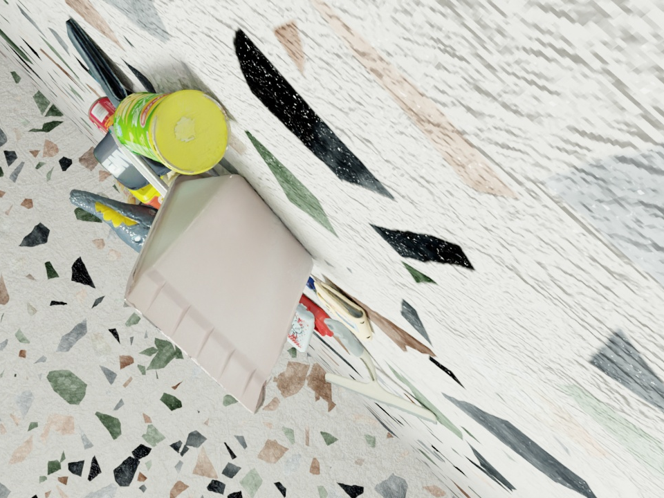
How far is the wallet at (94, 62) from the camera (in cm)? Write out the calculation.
Edges: (67, 20), (122, 100)
Actual size parallel to the image plane ≈ 12.8 cm
Size in the image = √((122 − 67)² + (100 − 20)²) = 97 px
Focal length ≈ 630 px
Depth = focal length × actual size / size in the image = 630 × 12.8 / 97 = 83.1 cm
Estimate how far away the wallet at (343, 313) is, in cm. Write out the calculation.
Edges: (315, 287), (373, 333)
Actual size parallel to the image plane ≈ 10.0 cm
Size in the image = √((373 − 315)² + (333 − 287)²) = 74 px
Depth = focal length × actual size / size in the image = 630 × 10.0 / 74 = 85.1 cm
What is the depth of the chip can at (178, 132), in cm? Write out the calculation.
Edges: (112, 130), (229, 130)
Actual size parallel to the image plane ≈ 11.7 cm
Size in the image = 229 − 112 = 117 px
Depth = focal length × actual size / size in the image = 630 × 11.7 / 117 = 63.0 cm
